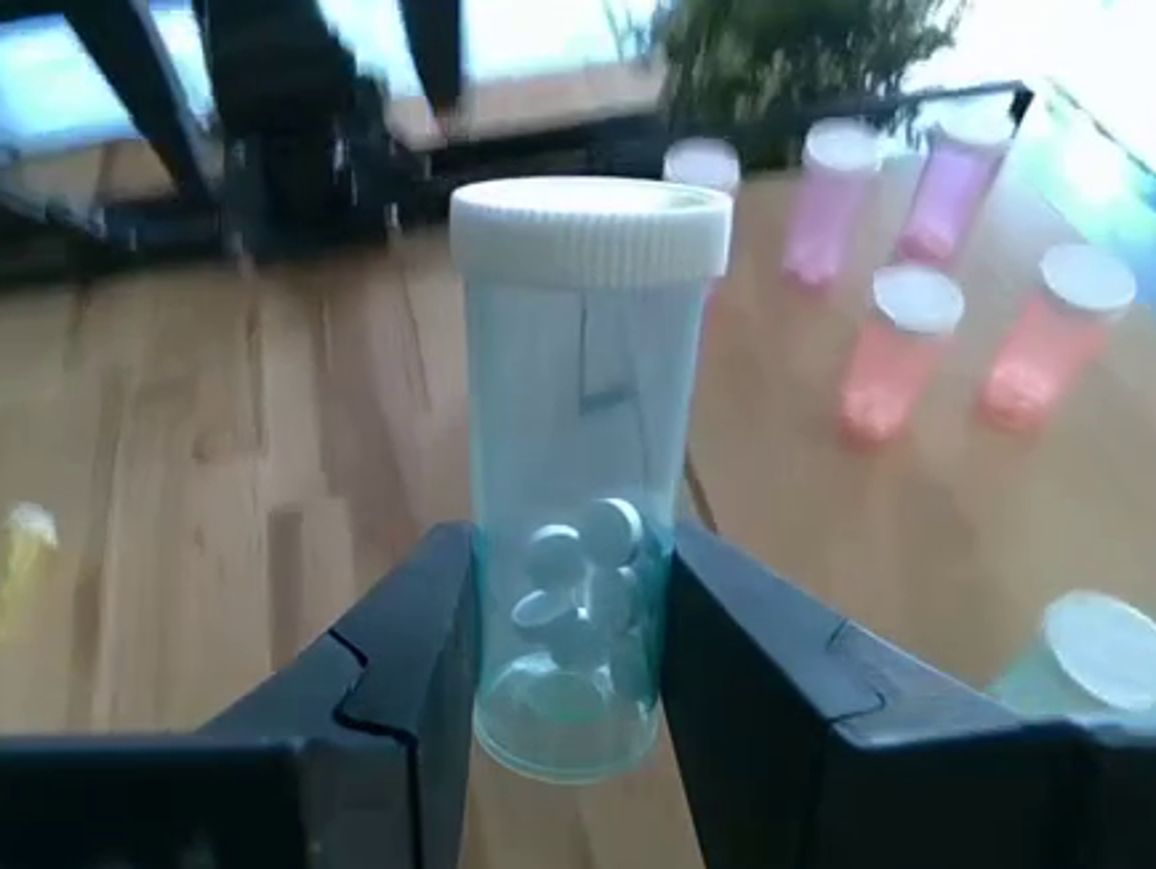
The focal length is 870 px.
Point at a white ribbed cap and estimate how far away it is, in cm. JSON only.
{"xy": [555, 233], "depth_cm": 8.1}
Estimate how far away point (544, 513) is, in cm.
9.3
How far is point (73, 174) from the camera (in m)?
0.69
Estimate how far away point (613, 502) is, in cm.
9.2
